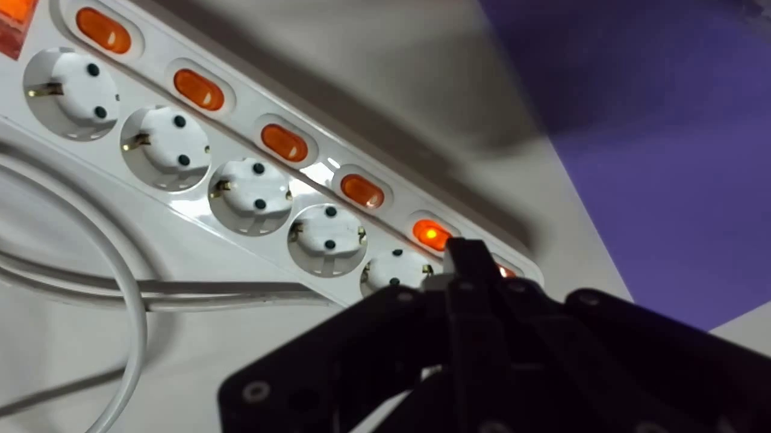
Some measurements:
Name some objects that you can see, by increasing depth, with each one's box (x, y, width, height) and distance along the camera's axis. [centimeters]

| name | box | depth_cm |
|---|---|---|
| white power strip | [0, 0, 543, 306] | 20.4 |
| white power cable | [0, 154, 147, 279] | 23.6 |
| purple sheet | [481, 0, 290, 329] | 23.8 |
| white power cable | [0, 265, 330, 48] | 25.6 |

